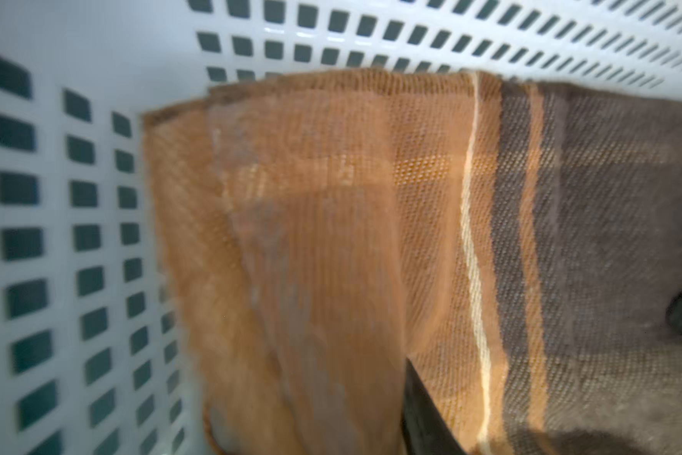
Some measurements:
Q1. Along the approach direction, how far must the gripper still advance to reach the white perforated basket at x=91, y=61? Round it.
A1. 1 cm.

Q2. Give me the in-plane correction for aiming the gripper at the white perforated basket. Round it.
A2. 7 cm left; 9 cm up.

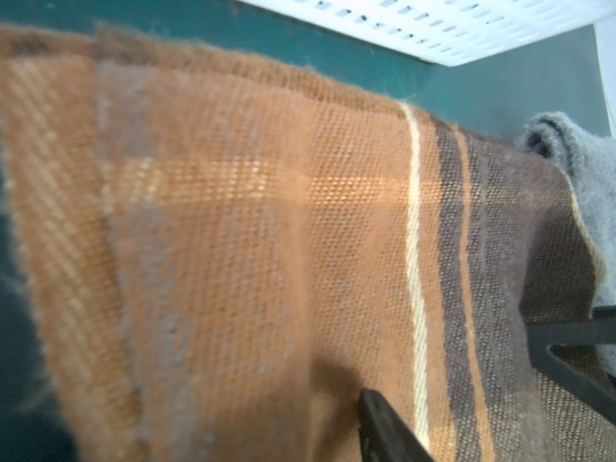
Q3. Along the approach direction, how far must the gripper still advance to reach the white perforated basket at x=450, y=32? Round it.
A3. 11 cm.

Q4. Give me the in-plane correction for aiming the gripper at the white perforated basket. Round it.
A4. 8 cm right; 11 cm up.

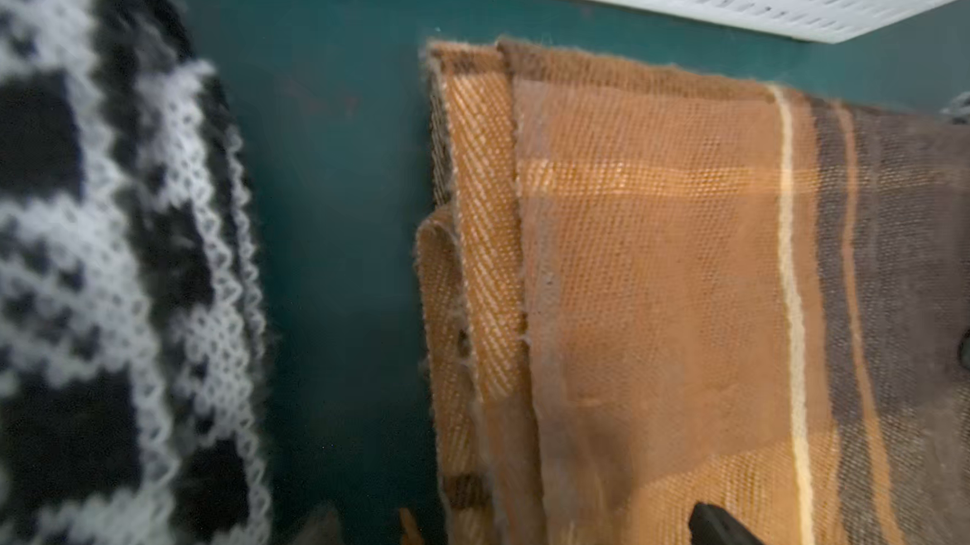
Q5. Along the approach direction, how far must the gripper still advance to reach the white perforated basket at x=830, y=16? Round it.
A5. 14 cm.

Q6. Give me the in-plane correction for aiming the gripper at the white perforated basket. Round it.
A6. 14 cm right; 13 cm up.

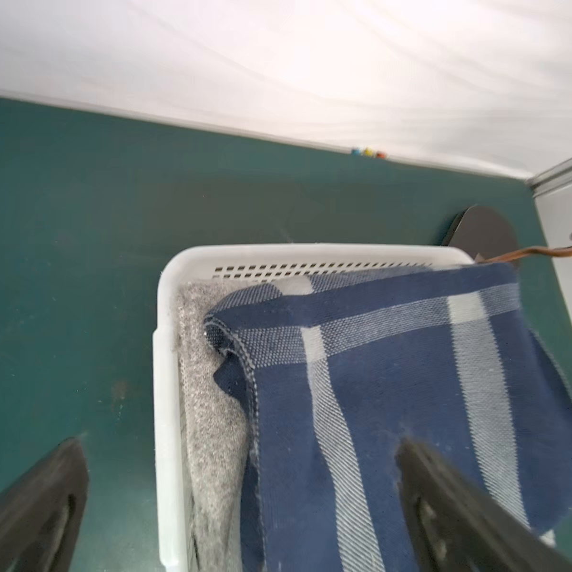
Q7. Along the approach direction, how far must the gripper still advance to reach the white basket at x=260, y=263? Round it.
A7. 20 cm.

